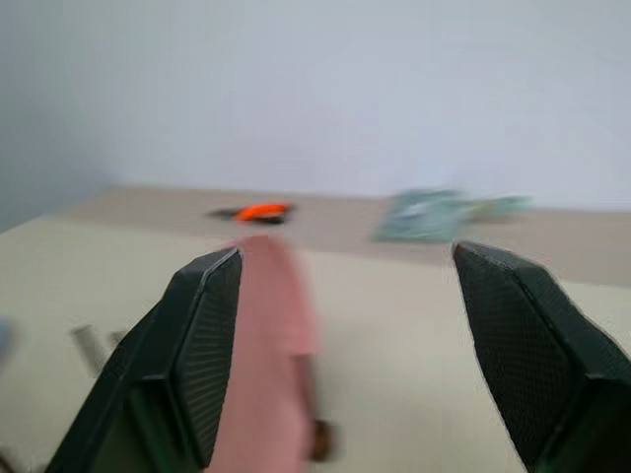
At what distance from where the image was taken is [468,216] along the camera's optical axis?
1.624 feet

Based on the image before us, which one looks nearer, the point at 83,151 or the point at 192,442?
the point at 192,442

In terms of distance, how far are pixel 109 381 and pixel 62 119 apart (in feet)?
3.416

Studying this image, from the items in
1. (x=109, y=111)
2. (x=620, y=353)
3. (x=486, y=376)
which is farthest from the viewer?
(x=109, y=111)

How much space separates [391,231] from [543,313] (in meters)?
0.480

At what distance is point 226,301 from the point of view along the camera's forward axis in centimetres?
8.4

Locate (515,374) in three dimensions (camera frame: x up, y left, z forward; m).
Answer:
(-0.026, -0.038, 0.071)

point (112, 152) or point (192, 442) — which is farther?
point (112, 152)

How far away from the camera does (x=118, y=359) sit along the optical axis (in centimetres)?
6.1

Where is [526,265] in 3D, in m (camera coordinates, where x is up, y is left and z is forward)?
(-0.006, -0.042, 0.076)

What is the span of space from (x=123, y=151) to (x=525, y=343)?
945 millimetres

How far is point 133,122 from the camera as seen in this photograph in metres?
0.827

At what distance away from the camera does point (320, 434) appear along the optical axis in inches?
9.94

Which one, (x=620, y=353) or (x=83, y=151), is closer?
(x=620, y=353)

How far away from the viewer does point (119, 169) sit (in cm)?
89.8

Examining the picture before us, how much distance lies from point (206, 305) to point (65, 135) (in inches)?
41.13

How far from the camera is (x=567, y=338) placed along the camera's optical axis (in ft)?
0.198

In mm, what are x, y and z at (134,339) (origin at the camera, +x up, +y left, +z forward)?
(-17, 29, 64)

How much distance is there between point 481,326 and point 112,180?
0.991 m

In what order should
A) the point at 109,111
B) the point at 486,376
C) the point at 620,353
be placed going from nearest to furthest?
1. the point at 620,353
2. the point at 486,376
3. the point at 109,111

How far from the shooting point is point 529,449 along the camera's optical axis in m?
0.068

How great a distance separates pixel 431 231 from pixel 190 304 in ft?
1.518

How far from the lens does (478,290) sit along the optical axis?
87mm
